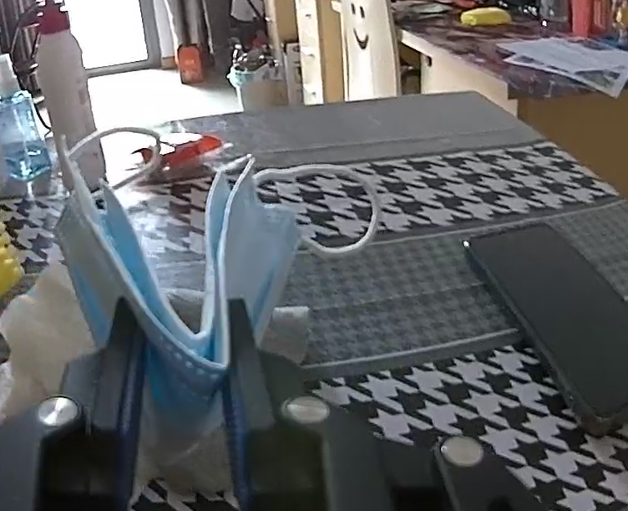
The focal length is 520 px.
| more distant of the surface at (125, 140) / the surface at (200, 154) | the surface at (125, 140) |
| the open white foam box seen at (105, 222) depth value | no open white foam box in this image |
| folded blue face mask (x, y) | (184, 354) |
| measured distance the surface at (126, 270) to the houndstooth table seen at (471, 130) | 0.488 metres |
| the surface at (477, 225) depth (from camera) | 0.376 metres |
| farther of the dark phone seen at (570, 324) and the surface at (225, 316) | the dark phone seen at (570, 324) |
